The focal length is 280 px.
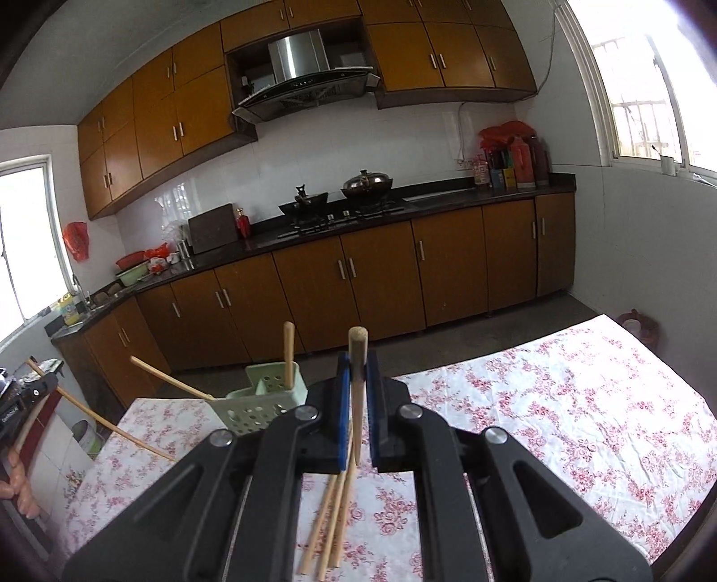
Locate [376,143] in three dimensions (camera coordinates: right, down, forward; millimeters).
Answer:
(134, -1029, 1704)

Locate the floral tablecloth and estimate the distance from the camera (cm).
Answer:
[559, 404], 31.6 cm

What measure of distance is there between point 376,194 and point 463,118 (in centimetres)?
98.8

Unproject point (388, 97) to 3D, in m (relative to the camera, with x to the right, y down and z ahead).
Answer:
(0.188, -1.180, 1.356)

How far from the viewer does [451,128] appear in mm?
1653

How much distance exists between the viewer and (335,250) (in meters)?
1.41

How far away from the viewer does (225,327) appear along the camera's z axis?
157.2cm

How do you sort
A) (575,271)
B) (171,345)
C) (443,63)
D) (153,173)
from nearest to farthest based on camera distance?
(443,63) → (153,173) → (575,271) → (171,345)

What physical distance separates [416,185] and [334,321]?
1.09 meters

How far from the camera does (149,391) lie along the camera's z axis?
4.621 ft

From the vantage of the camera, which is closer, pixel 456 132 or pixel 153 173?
pixel 153 173

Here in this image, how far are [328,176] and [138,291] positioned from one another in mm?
1569

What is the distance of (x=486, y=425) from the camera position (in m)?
0.33

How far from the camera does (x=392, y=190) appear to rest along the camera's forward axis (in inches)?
71.74

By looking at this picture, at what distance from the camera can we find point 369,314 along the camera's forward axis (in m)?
1.56

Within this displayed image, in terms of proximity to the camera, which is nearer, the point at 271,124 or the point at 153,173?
the point at 153,173

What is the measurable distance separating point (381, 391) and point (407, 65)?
5.828 feet

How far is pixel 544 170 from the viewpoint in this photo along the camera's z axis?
1412 millimetres
